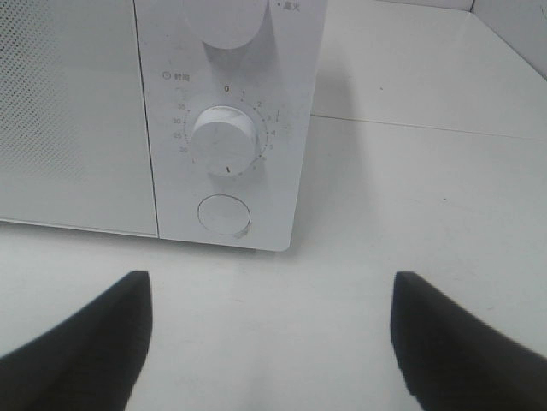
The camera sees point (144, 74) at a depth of 9in.
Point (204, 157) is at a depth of 9in.
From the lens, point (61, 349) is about 3in away.
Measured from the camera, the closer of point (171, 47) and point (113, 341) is point (113, 341).
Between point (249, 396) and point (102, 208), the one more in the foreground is point (249, 396).
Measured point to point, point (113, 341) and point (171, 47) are 7in apart.
